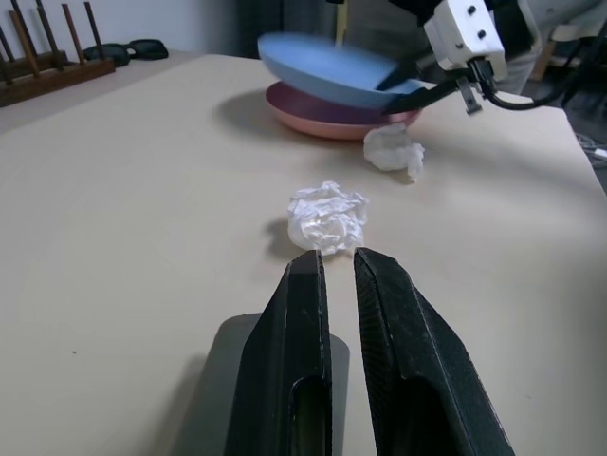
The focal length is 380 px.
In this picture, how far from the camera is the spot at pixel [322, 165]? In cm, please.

35.4 cm

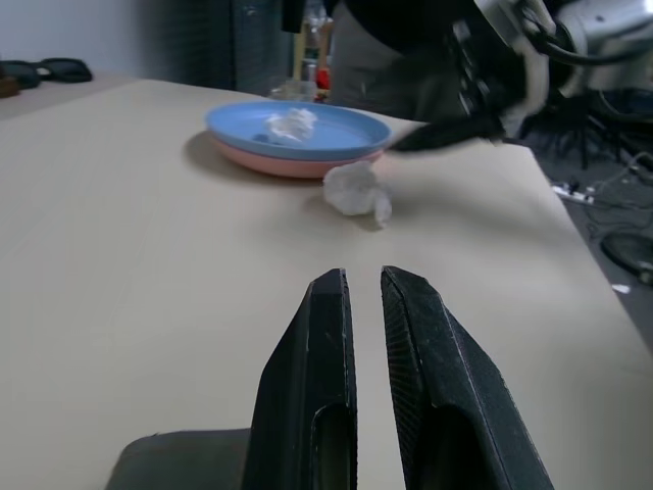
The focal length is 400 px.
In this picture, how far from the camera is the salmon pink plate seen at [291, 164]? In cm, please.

36.6 cm

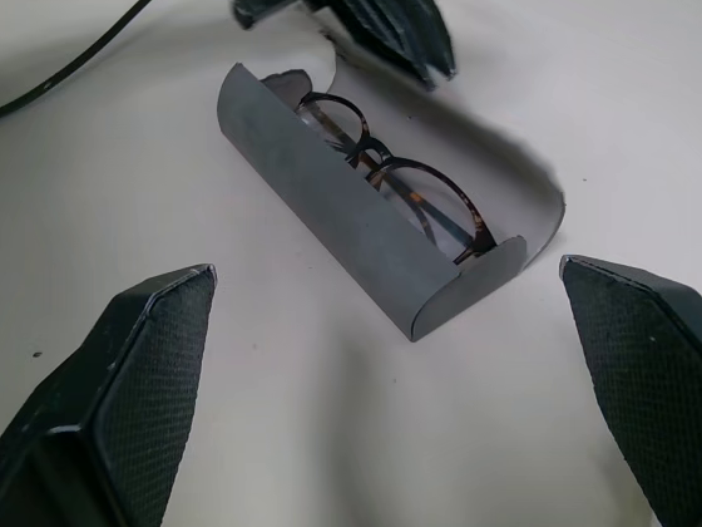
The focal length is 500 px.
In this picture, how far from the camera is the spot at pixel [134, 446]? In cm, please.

6.4 cm

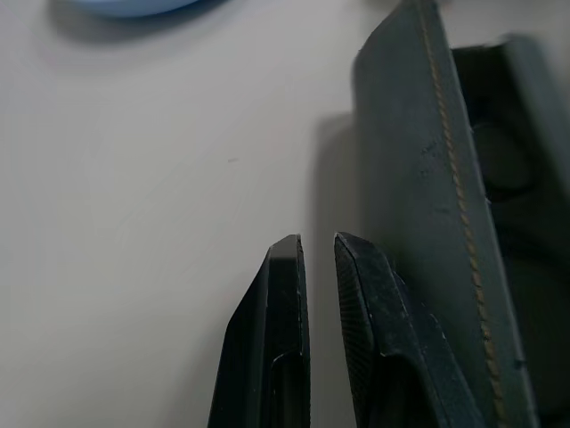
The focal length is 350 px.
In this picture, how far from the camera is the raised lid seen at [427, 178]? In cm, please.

9.2 cm

